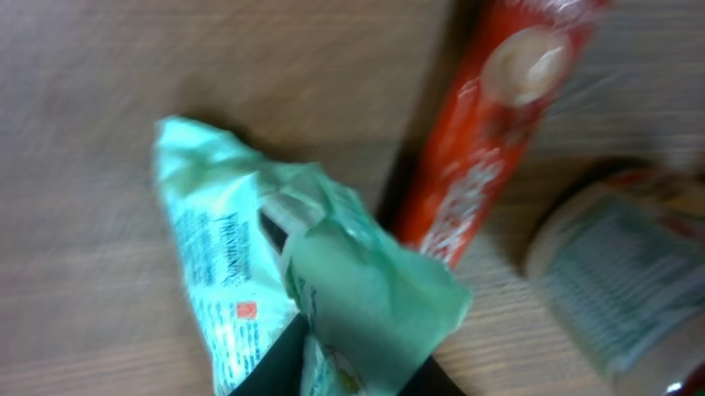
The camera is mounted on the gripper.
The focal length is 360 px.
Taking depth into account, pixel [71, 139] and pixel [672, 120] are 0.179 m apart.
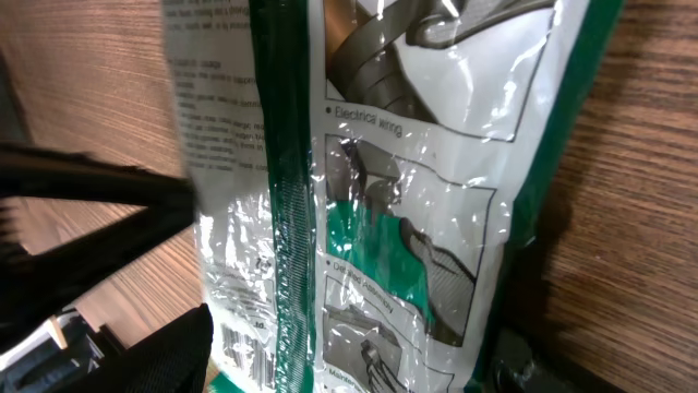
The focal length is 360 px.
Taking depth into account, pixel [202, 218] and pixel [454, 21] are 0.118 m apart.
